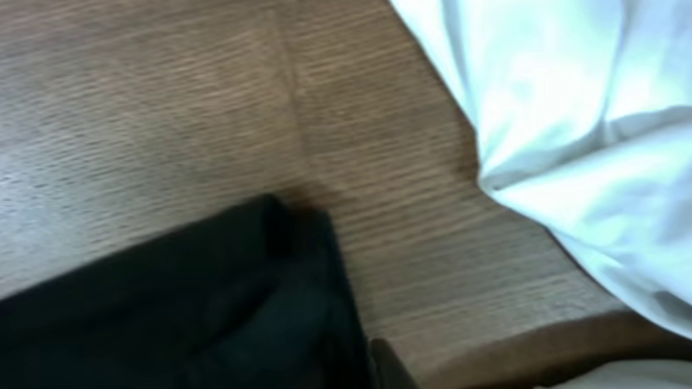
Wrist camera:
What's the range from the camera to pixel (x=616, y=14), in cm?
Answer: Around 16 cm.
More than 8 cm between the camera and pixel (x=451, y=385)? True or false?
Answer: True.
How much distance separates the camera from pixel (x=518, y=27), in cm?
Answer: Around 16 cm.
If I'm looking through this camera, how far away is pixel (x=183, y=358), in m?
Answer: Around 0.19 m.
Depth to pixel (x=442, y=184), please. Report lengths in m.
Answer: Around 0.18 m.
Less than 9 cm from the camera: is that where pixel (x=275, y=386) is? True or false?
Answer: False.
